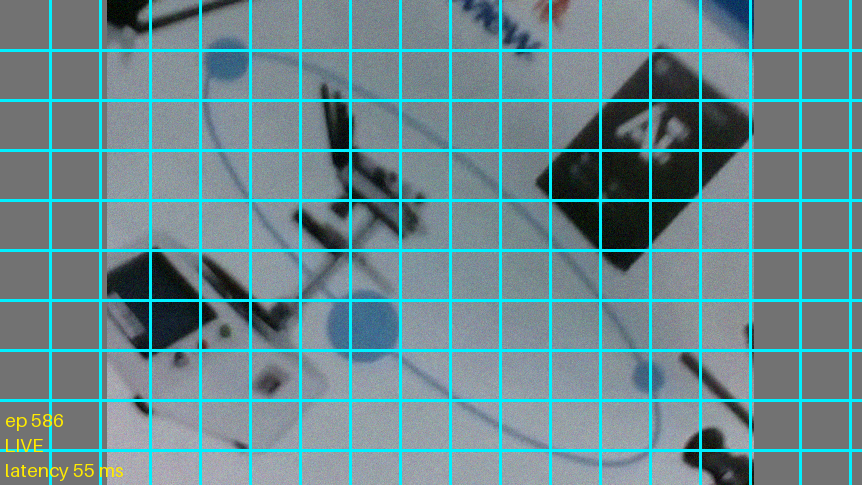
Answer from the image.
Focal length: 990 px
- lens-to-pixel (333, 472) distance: 15 cm
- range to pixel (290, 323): 15 cm
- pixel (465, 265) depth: 15 cm
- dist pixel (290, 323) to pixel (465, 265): 3 cm
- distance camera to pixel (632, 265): 15 cm
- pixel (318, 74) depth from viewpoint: 16 cm
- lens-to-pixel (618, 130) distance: 15 cm
